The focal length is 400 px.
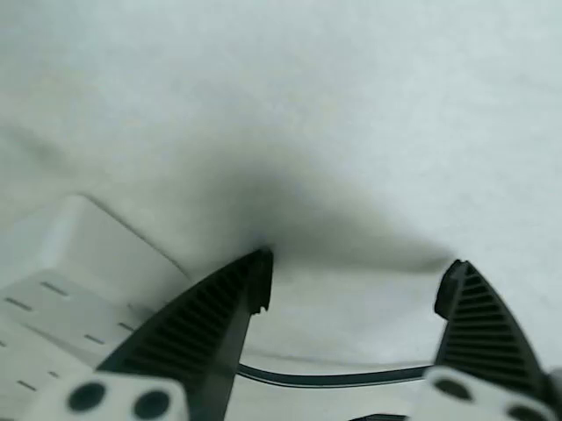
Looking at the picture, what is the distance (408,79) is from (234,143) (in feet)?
0.142

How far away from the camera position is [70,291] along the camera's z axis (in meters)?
0.103

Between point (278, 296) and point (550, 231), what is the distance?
0.300 ft

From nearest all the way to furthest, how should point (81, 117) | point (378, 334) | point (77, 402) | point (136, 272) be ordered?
point (77, 402) < point (81, 117) < point (136, 272) < point (378, 334)

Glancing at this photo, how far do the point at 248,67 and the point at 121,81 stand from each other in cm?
2.8

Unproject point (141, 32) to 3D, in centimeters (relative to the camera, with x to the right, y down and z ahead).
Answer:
(-2.7, -3.5, 8.1)

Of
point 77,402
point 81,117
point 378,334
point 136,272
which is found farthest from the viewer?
point 378,334

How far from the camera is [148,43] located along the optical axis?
0.270 feet

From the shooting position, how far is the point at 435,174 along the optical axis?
0.348 feet

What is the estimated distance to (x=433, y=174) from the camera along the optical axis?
0.106 metres

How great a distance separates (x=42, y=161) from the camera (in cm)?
10.4

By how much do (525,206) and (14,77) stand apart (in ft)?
0.437

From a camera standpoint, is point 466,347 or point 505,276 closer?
point 466,347

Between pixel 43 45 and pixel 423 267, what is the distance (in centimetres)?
12.3

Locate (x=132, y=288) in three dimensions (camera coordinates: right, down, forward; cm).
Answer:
(-4.1, 2.4, 11.5)

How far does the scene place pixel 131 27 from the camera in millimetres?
80

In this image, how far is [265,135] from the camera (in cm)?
9.9

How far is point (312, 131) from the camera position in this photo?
97mm

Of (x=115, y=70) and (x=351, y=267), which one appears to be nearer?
(x=115, y=70)

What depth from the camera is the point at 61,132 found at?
9.7 centimetres

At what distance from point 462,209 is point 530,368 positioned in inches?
1.88

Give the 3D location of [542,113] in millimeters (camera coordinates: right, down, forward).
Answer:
(61, -21, 92)

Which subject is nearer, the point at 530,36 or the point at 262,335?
the point at 530,36
